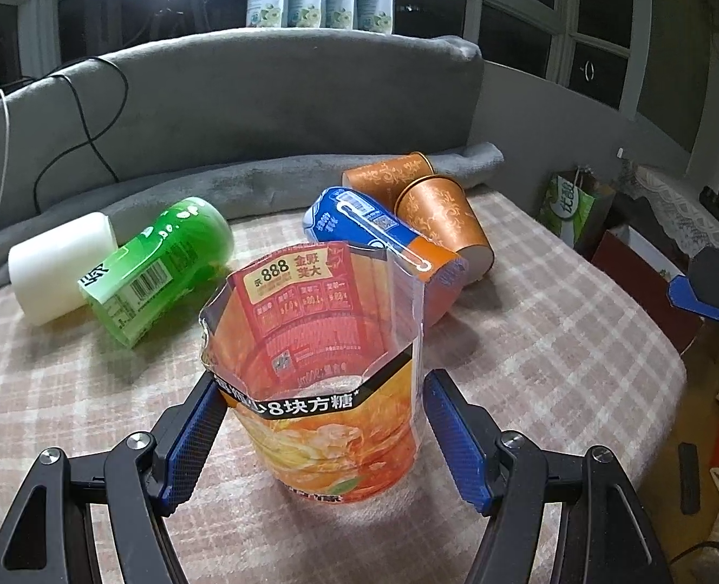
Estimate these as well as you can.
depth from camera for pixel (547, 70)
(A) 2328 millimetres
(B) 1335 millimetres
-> (B) 1335 millimetres
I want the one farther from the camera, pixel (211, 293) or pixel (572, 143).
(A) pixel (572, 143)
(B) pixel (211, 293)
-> (A) pixel (572, 143)
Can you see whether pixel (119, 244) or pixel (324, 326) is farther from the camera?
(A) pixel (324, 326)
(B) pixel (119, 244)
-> (B) pixel (119, 244)
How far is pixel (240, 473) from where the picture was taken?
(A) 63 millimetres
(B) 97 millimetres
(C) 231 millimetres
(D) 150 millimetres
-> (D) 150 millimetres
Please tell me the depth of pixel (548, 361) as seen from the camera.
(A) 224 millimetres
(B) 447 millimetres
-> (A) 224 millimetres
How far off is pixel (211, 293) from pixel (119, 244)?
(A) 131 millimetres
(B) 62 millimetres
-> (A) 131 millimetres
